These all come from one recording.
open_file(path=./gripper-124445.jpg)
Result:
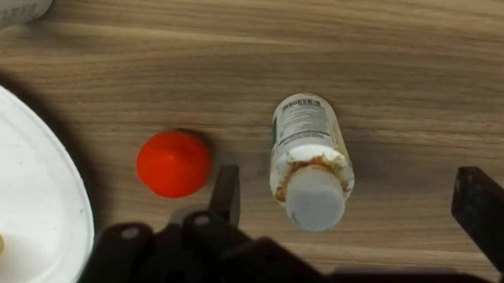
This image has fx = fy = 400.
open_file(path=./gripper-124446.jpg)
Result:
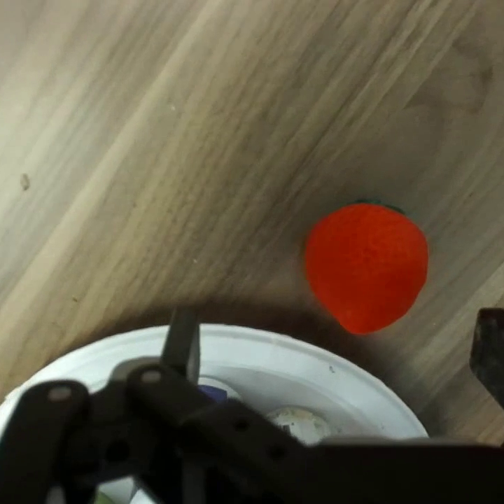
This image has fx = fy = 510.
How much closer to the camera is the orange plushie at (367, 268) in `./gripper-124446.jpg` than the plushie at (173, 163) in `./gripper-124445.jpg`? 6.0 cm
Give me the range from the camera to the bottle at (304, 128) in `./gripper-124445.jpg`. About 20.7 cm
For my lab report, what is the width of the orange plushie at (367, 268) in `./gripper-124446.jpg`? About 4.4 cm
